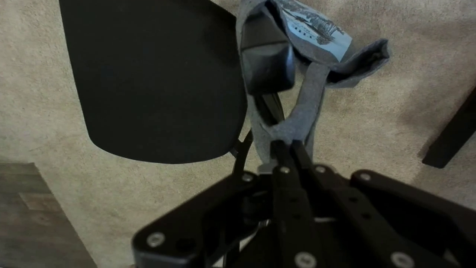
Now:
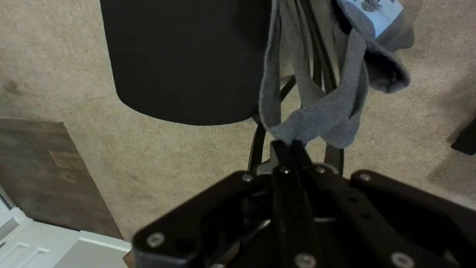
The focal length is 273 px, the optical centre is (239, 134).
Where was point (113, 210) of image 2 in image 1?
[92, 250]
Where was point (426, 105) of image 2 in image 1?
[395, 124]
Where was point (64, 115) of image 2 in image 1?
[34, 156]
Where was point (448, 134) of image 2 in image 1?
[418, 149]
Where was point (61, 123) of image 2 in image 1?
[32, 163]
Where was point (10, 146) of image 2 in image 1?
out of view
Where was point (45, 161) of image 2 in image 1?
[16, 205]
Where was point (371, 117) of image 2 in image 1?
[345, 138]
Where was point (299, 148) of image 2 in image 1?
on the gripper
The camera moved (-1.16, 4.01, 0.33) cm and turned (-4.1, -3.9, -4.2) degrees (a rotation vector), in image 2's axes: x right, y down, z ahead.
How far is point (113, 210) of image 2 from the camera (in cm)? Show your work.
Same point in image 1: (92, 250)
Lens distortion: small
Without the rotation = (92, 250) rotated by (4.1, 3.9, 4.2) degrees = (112, 215)
Parallax in y = 215 − 210 = 5 px, too small to triangulate
Estimated depth ≈ 206.8 cm
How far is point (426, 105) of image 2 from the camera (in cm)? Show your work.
Same point in image 1: (395, 124)
Lens distortion: small
Without the rotation = (395, 124) rotated by (4.1, 3.9, 4.2) degrees = (422, 116)
Parallax in y = 116 − 105 = 11 px
Pixels from centre = 116 − 134 = -18 px
Depth = (focal length × move down − pixels from centre × move ahead) / parallax = (273 × 4.01 − (-18) × 0.33) / 11 = (1094.73 − (-5.94)) / 11 = 1100.67 / 11 = 100.1 cm
